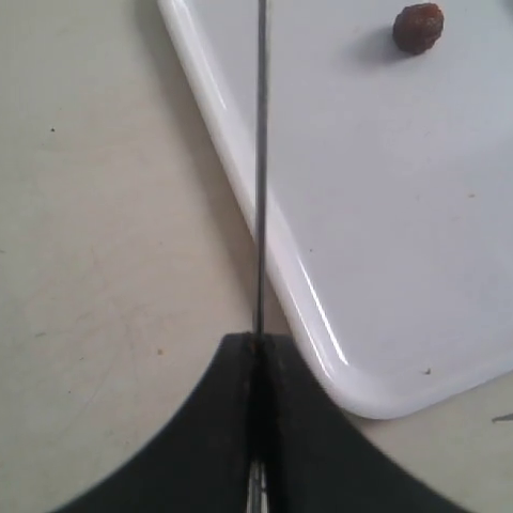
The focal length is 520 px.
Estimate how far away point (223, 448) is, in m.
0.072
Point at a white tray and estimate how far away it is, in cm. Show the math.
Location: (435, 179)
Edges: (434, 48), (434, 402)
Apparent size = 402 - 48 = 354 px
Real size ≈ 17.8 cm
Distance from the camera = focal length * real size / apparent size = 520 * 17.8 / 354 = 26.1 cm
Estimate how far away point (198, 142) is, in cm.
26.4
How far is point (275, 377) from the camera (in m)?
0.094
